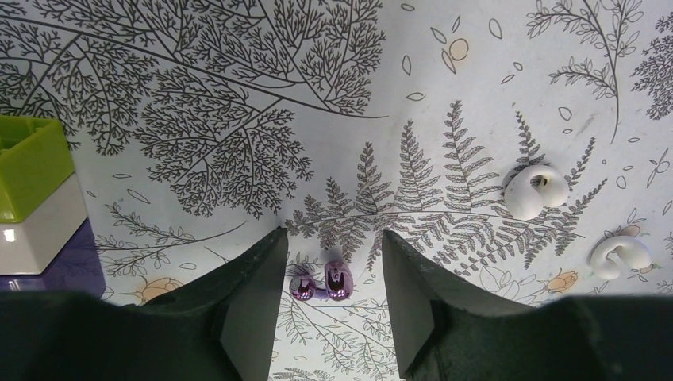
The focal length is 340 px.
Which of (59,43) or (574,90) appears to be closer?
(59,43)

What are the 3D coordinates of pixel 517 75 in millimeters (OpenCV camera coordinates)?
(69, -45, 129)

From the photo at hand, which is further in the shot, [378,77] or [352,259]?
[352,259]

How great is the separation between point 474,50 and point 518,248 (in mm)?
110

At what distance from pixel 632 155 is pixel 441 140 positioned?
100 mm

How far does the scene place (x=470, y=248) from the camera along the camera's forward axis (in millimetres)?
174

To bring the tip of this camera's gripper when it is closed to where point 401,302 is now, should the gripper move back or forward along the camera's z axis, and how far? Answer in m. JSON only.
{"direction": "back", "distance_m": 0.045}

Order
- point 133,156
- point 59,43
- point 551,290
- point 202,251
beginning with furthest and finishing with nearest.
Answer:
point 551,290
point 202,251
point 133,156
point 59,43

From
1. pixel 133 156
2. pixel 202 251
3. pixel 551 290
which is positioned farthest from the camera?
pixel 551 290

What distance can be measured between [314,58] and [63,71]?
0.078 metres

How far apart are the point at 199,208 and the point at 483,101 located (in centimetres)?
12.0

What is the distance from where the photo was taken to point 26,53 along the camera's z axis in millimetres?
101

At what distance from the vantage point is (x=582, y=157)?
15.5 centimetres

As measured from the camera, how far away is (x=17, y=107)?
10.7 centimetres

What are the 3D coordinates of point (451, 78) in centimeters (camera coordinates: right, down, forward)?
(4.2, -4.3, 12.6)

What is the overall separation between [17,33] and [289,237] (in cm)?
11.1

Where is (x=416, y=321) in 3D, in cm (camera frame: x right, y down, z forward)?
(1.9, 3.1, 8.4)

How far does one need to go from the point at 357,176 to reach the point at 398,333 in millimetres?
62

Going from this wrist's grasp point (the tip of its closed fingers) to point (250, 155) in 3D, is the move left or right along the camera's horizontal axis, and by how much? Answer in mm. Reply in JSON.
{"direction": "left", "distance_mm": 31}

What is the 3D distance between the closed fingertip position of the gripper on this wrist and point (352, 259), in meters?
0.022

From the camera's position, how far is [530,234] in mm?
176

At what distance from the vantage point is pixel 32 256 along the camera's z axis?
0.102 metres

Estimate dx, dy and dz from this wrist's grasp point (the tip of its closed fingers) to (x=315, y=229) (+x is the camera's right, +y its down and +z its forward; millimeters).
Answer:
(-8, -3, 3)

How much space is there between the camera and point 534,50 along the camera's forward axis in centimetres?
12.5

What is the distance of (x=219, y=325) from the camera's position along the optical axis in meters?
0.066

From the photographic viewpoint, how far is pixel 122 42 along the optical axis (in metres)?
0.103

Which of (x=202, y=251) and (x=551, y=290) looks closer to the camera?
(x=202, y=251)
